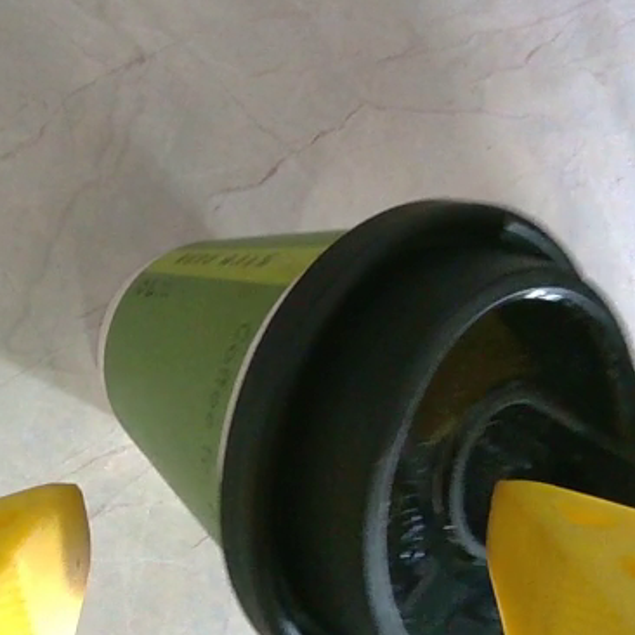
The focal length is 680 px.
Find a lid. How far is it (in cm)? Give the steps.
Position in the image: (431, 434)
Edge pixels: (264, 634), (579, 277)
Size in the image = √((579 − 264)² + (634 − 277)²) = 476 px
True size ≈ 7.3 cm
Distance = focal length × true size ÷ size in the image = 680 × 7.3 ÷ 476 = 10.4 cm
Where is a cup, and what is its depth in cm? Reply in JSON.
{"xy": [196, 365], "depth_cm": 12.5}
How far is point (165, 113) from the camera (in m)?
0.200
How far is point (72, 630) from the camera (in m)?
0.088
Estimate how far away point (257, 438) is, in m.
0.096
